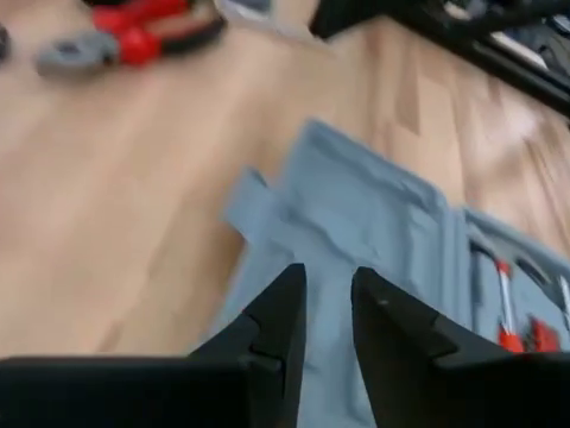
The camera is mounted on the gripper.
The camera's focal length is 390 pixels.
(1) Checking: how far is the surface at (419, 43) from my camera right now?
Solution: Approximately 19.5in.
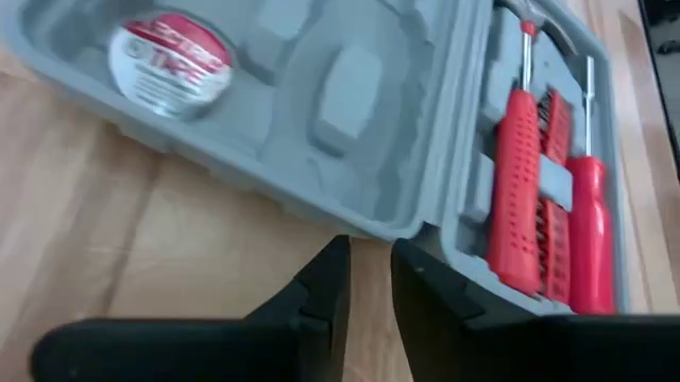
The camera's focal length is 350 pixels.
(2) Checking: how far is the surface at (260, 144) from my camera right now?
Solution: Approximately 4.5in.
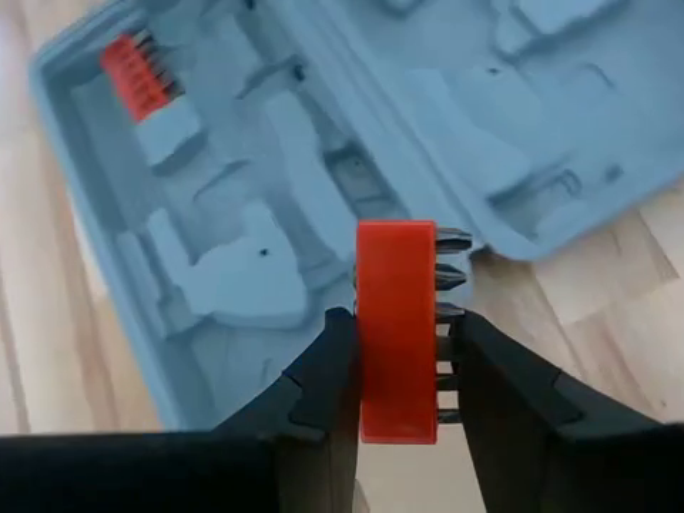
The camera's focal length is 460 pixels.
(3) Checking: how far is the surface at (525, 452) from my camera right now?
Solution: Approximately 2.6in.
